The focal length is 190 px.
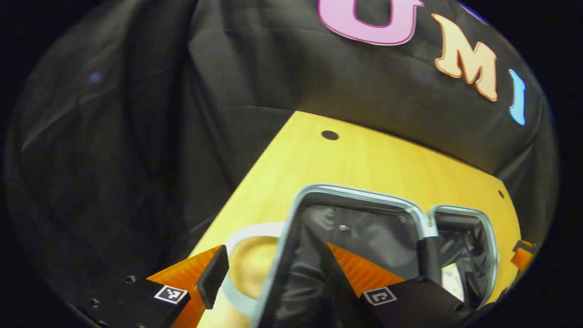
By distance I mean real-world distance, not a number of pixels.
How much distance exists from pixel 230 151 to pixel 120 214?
19.19 inches

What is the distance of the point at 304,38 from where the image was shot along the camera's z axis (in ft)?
1.406

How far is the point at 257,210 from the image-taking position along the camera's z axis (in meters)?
0.300

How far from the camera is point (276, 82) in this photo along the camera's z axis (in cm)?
55.0

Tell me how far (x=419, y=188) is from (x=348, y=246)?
31.1 cm

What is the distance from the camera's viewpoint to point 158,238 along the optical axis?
1.595 ft

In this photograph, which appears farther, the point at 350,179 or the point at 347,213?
the point at 350,179

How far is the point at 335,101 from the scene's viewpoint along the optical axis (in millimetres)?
556

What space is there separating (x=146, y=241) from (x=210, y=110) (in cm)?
56.1

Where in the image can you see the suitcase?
[279, 263]

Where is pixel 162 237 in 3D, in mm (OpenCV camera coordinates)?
(-463, 298, 507)

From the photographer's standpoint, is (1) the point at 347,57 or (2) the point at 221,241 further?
(1) the point at 347,57

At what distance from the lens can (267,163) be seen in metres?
0.402

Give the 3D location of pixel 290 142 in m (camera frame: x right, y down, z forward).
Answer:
(-0.001, -0.061, 0.474)

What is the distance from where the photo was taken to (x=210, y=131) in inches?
24.95

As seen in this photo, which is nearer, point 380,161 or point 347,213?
point 347,213

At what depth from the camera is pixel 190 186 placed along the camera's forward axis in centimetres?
63.3

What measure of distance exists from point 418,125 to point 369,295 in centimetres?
63.3
